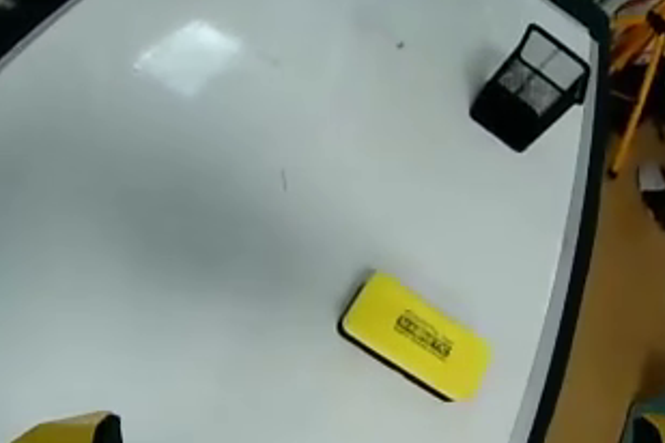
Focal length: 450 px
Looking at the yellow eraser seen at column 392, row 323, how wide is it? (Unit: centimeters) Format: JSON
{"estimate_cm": 5.2}
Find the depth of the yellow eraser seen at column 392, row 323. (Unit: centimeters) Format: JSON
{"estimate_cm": 31.5}
